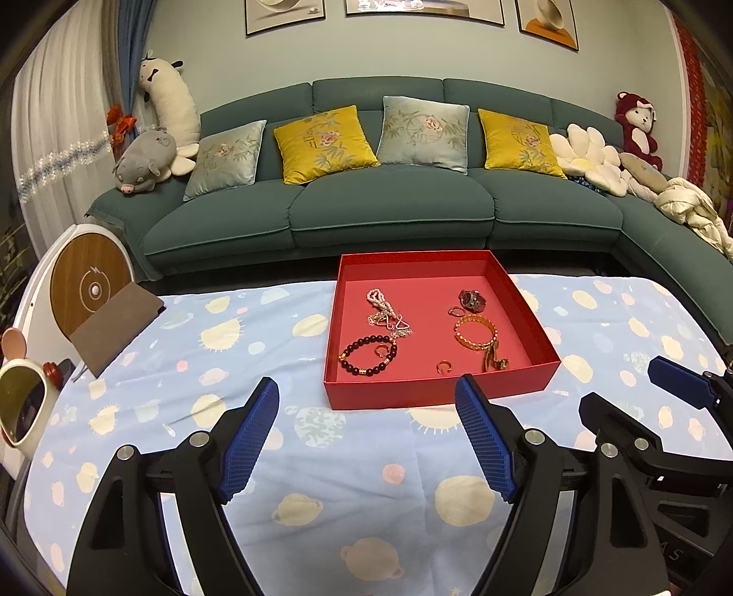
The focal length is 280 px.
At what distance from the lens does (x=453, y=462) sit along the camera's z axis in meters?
0.223

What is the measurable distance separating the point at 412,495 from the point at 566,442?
166mm

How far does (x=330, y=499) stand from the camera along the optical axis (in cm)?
20.3

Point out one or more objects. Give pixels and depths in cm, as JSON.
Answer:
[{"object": "counter", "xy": [321, 459], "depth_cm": 23.5}]

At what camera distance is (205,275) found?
132.5 centimetres

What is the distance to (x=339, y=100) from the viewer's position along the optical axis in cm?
119.8

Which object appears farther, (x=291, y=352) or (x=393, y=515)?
(x=291, y=352)

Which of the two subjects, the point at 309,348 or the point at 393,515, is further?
the point at 309,348

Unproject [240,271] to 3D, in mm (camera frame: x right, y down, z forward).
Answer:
(-638, -183, 1316)

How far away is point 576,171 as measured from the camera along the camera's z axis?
98.8 centimetres

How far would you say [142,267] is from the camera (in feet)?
3.215

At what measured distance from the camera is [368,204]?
88.5 cm

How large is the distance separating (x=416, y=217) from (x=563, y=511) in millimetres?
866

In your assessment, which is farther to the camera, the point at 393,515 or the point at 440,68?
the point at 440,68

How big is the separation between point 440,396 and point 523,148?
1.318m

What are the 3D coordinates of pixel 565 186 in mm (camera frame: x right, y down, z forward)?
(845, -520, 920)

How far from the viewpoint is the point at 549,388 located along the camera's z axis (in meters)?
0.267

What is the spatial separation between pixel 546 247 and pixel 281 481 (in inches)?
46.00
